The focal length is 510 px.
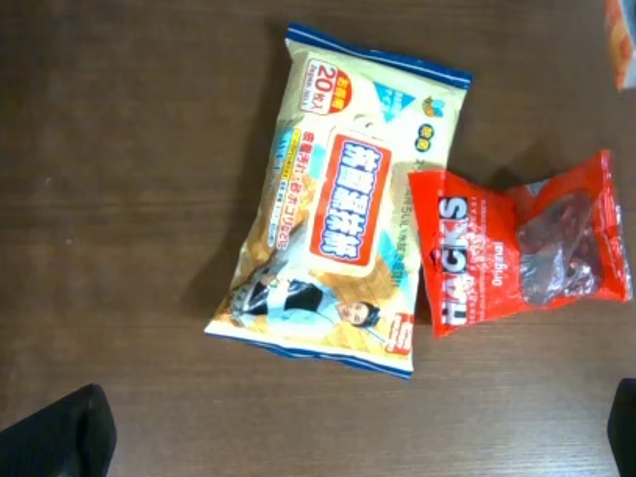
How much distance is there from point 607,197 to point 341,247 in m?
0.181

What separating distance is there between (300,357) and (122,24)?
27.4 centimetres

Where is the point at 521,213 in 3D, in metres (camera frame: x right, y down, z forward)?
(0.145, -0.018, 0.350)

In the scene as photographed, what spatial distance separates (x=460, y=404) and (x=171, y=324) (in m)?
0.209

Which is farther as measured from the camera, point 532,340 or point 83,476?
point 532,340

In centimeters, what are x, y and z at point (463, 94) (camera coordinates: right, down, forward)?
(10.7, -10.6, 36.4)

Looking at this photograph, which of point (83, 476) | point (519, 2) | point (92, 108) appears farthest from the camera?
point (519, 2)

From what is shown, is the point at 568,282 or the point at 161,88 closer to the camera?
the point at 568,282

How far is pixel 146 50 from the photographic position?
381 mm

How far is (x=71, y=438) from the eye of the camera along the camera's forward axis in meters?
0.087

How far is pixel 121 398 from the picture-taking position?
1.139ft

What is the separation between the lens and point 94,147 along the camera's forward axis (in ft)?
1.213

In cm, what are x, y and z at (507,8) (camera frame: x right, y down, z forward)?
(15.4, -18.8, 39.8)

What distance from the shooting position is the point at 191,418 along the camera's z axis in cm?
34.7

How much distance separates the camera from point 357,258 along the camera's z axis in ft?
1.087

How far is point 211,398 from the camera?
349mm

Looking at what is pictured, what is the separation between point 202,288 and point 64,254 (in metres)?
0.094

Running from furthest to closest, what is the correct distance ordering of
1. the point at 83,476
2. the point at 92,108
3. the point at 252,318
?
1. the point at 92,108
2. the point at 252,318
3. the point at 83,476

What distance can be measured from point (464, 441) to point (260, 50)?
0.322 m

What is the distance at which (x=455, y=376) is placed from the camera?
35.6 cm

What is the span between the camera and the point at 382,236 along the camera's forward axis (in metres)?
0.336

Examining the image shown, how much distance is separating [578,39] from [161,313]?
38.8 cm

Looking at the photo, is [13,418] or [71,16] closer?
[13,418]
